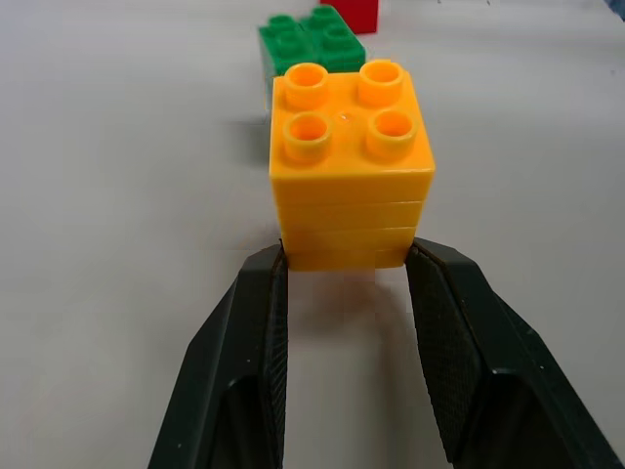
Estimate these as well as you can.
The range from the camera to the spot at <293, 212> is 0.088 metres.
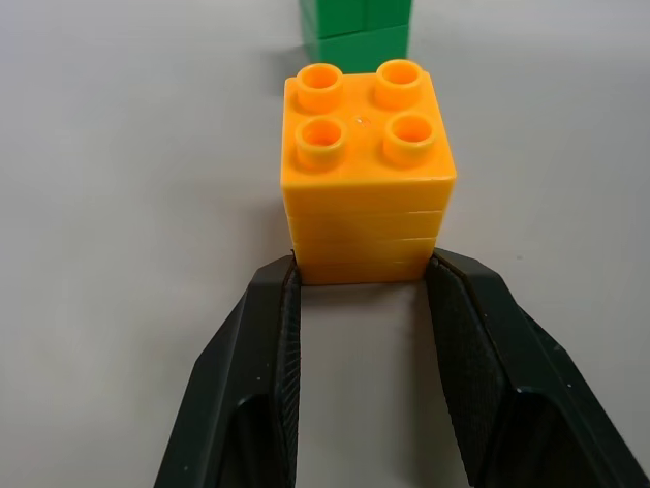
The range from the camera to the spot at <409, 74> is 0.088 metres.
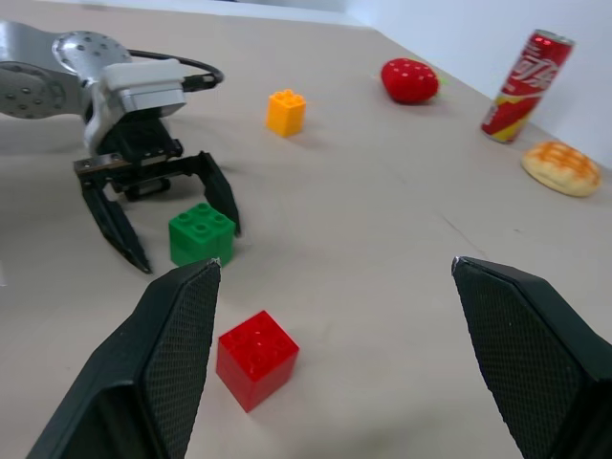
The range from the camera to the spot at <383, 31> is 0.878 metres.
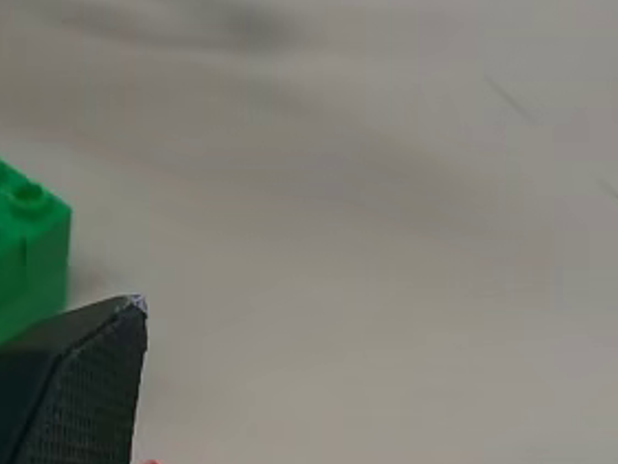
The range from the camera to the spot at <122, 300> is 0.094 metres.
